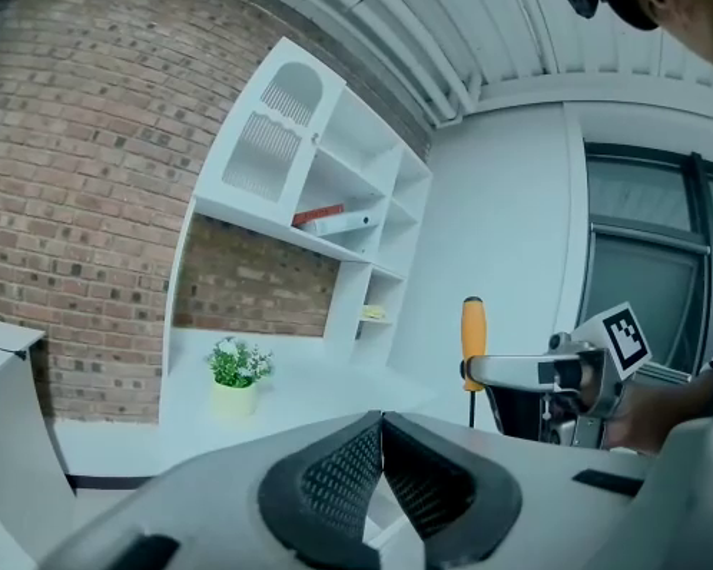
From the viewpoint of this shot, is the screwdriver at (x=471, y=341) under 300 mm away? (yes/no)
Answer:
Yes
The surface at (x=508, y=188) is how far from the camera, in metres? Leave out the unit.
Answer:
1.107
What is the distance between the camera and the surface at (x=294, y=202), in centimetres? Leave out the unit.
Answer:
68.9
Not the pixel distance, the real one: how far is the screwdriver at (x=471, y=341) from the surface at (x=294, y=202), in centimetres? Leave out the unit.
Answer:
67.5
